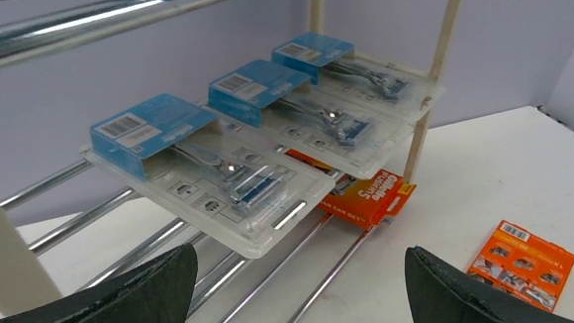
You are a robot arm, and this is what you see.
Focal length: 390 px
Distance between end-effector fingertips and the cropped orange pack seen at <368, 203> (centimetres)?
36.1 cm, roughly.
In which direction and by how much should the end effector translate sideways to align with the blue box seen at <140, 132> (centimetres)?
That's 13.7 cm left.
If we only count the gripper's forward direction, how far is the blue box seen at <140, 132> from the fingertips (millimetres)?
160 mm ahead.
